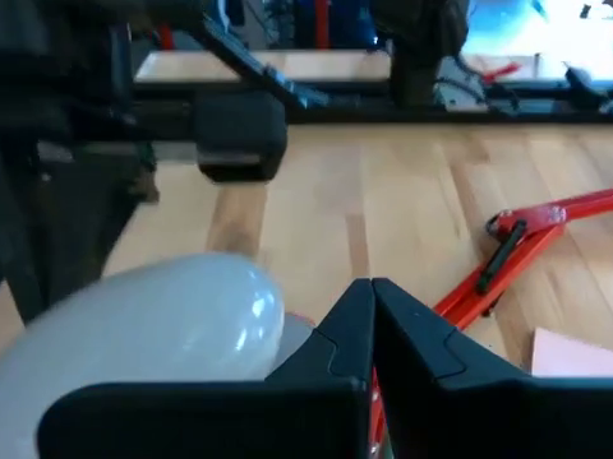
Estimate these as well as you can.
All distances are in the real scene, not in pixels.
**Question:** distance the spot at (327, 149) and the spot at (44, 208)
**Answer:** roughly 0.321 meters

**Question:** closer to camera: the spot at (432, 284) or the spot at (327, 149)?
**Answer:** I'd say the spot at (432, 284).

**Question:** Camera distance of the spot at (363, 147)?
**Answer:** I'd estimate 0.455 meters.

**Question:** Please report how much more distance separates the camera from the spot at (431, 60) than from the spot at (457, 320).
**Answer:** 0.151 meters behind.

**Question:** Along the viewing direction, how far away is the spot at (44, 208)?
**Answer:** It's roughly 0.171 meters from the lens.

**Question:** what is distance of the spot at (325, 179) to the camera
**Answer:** Around 0.423 meters.

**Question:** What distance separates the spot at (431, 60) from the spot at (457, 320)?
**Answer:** That's roughly 0.287 meters.

